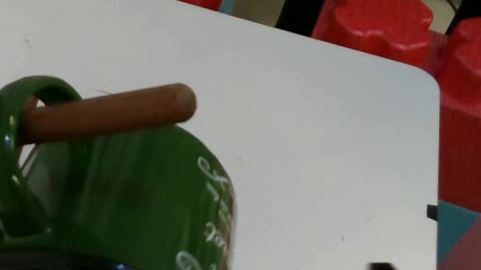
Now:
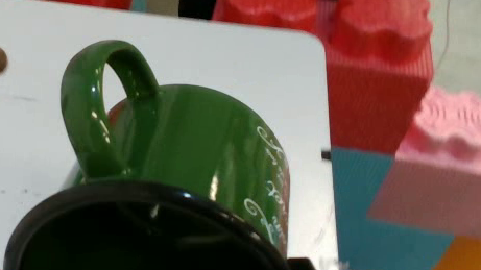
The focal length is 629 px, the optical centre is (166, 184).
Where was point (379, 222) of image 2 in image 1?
out of view
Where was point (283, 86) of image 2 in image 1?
[390, 124]
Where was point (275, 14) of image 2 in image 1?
[385, 40]
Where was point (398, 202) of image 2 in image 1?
[473, 260]
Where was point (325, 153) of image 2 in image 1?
[430, 210]
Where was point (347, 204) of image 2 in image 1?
hidden
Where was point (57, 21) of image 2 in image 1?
[156, 15]
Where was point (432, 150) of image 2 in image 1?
out of view
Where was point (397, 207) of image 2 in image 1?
[470, 265]
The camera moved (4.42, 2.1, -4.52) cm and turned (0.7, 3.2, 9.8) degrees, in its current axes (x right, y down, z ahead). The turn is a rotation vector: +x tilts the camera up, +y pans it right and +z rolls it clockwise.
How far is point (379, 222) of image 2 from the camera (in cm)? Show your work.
In image 1: out of view, so can't triangulate
Estimated depth: about 103.9 cm
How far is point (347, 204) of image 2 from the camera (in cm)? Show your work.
In image 1: hidden, so can't triangulate
Estimated depth: about 101.8 cm
